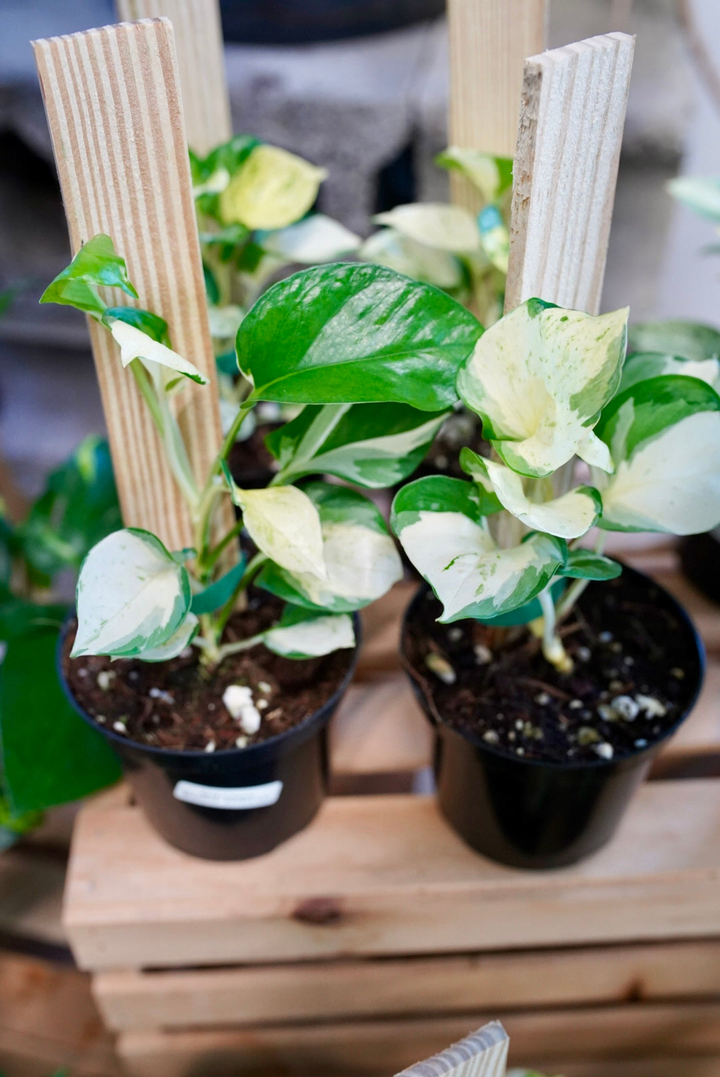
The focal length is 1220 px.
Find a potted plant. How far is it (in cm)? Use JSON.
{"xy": [298, 572], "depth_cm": 44.2}
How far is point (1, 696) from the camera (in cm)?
52.8
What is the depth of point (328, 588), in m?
0.450
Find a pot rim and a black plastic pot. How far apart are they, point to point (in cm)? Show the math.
Pot rim: at (573, 762), depth ≈ 46.3 cm
Black plastic pot: at (537, 788), depth ≈ 47.6 cm
Offset across the image ≈ 1.7 cm
Depth offset = 47.6 - 46.3 = 1.3 cm
Total distance = √(offset across the image² + depth offset²) = √(1.7² + 1.3²) = 2.1 cm
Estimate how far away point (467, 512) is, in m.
0.428
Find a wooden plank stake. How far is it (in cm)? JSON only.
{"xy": [146, 230], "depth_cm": 41.6}
